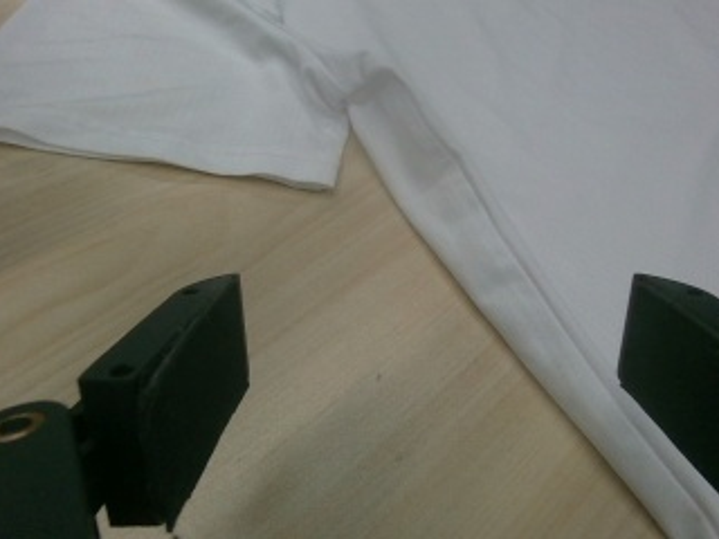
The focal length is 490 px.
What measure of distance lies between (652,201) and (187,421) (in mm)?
206

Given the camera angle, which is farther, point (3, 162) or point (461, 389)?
point (3, 162)

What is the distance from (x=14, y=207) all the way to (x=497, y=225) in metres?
0.172

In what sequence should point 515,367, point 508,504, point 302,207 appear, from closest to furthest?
point 508,504, point 515,367, point 302,207

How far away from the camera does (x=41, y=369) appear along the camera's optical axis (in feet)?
0.480

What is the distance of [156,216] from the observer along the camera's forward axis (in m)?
0.182

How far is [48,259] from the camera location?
16.8 centimetres

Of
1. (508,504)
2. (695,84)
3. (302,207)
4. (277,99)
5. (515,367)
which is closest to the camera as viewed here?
(508,504)

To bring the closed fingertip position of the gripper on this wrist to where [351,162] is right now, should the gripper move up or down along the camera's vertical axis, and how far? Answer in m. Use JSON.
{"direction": "up", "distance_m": 0.052}

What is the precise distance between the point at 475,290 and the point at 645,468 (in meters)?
0.073

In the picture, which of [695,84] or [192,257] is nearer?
[192,257]

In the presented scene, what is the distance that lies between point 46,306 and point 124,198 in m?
0.048

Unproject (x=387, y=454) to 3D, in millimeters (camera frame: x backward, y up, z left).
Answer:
(-138, -53, -8)

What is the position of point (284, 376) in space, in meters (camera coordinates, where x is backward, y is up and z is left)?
(-0.150, -0.032, 0.023)

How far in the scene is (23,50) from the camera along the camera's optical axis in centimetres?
22.9

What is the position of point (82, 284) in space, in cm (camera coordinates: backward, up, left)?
(-16.3, -0.5, 9.0)

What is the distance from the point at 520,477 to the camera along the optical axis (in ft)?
0.447

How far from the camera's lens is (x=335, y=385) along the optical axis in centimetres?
14.9

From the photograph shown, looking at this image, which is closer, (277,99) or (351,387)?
(351,387)

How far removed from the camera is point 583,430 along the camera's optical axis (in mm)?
144

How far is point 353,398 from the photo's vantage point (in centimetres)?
14.7

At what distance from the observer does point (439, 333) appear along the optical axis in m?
0.161

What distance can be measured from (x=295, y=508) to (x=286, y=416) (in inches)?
0.98

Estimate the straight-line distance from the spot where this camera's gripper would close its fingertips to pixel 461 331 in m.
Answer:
0.055

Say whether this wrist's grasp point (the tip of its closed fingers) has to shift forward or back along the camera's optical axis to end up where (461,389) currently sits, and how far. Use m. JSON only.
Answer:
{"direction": "forward", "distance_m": 0.037}

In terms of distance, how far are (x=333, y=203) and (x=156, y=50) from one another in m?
0.127

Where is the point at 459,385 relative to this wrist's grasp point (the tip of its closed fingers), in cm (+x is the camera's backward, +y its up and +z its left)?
(-3.8, -2.9, -1.6)
